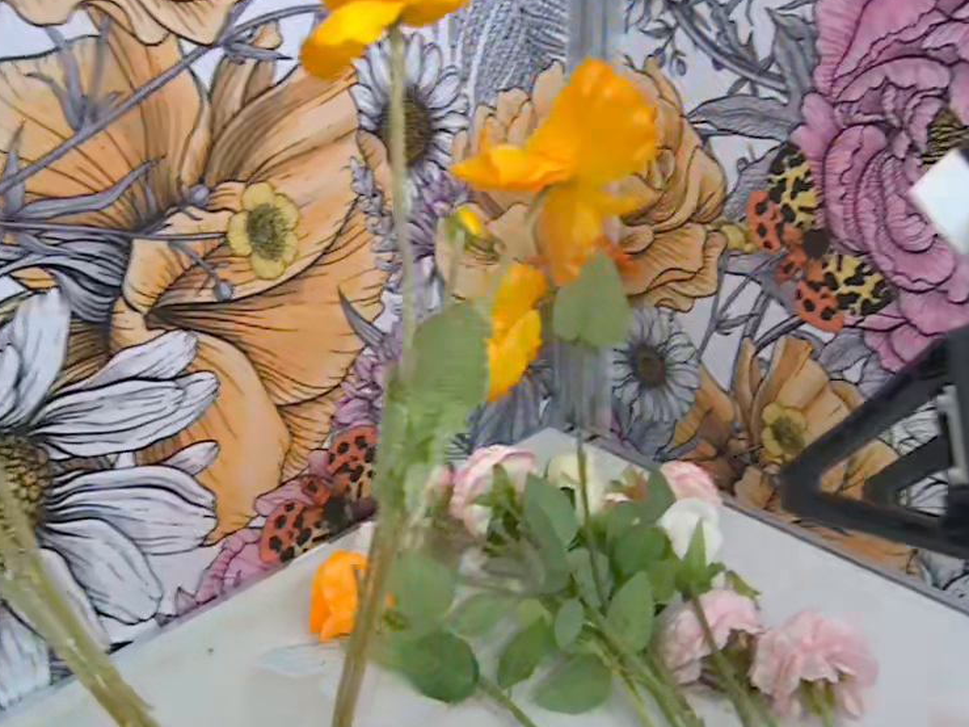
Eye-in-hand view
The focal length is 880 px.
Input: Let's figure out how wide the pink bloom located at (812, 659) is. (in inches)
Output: That'd be about 3.0 inches.
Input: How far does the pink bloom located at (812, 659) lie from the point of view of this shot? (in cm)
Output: It's roughly 55.3 centimeters from the lens.
